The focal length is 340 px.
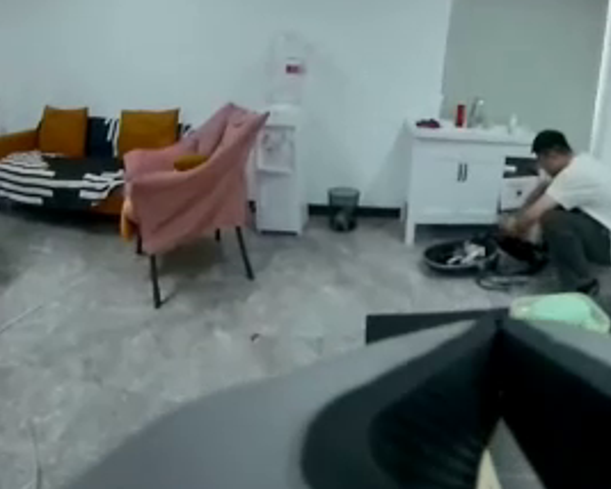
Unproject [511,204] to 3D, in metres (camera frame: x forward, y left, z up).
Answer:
(2.080, -1.362, 0.228)

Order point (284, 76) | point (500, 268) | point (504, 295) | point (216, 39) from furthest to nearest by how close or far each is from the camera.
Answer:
point (216, 39) → point (284, 76) → point (500, 268) → point (504, 295)

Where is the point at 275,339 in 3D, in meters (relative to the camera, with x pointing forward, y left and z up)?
(1.603, 0.135, -0.396)

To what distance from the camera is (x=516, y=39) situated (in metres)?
2.050

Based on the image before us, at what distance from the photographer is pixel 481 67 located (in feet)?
7.226

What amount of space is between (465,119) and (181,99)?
2171mm

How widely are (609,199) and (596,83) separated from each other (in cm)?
173.1

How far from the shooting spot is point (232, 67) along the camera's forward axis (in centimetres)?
253.9

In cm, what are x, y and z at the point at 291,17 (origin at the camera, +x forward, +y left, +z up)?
(230.7, 23.0, 158.7)

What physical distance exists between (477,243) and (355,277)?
77.3cm

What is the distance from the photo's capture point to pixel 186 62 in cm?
259.4

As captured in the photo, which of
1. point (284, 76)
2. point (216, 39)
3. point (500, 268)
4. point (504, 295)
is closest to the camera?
point (504, 295)

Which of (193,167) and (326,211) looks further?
(326,211)

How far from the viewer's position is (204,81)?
2.621 meters

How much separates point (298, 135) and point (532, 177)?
1630 millimetres

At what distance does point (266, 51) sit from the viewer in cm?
244.0

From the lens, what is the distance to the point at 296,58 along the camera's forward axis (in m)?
2.153

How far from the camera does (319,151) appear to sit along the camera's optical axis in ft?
8.715

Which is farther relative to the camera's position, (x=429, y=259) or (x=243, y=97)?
(x=243, y=97)

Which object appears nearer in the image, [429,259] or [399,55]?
[429,259]

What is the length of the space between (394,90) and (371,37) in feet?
1.412

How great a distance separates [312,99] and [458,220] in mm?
1388

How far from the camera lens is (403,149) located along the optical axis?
99.45 inches
